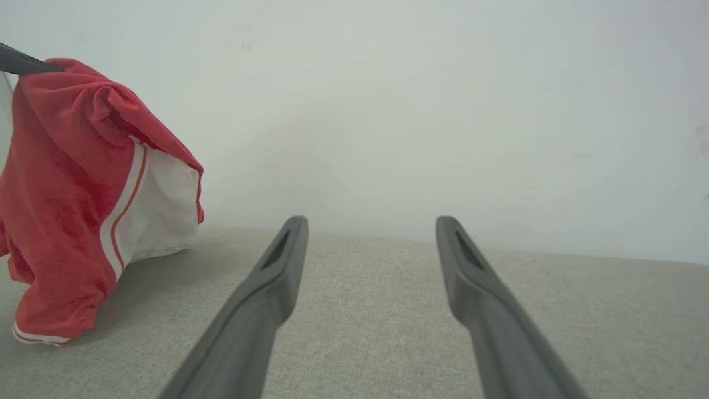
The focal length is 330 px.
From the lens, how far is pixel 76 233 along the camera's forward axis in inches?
10.30

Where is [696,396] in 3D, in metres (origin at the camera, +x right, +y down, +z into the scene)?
(0.228, 0.131, 0.190)

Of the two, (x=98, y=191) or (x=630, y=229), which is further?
(x=630, y=229)

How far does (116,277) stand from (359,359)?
222 millimetres

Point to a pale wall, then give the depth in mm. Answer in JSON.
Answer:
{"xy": [476, 90], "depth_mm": 492}

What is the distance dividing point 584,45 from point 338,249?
0.435m

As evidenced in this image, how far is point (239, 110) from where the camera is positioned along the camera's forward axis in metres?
0.622

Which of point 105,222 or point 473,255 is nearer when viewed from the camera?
point 473,255

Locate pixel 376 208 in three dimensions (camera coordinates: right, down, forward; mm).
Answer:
(42, 17, 616)

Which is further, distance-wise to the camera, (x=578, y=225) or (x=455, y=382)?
(x=578, y=225)

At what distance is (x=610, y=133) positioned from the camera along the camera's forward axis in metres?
0.458

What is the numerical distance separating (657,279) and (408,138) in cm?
37.6

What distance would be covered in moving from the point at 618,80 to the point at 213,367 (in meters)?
0.577

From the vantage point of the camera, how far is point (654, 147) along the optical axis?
0.447m

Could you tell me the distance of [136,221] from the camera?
11.84 inches

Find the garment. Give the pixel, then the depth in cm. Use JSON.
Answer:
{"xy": [76, 189], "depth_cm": 26.0}

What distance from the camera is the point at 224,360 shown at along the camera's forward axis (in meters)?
0.066

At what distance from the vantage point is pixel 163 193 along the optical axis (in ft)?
1.017

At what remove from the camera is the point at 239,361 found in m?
0.068
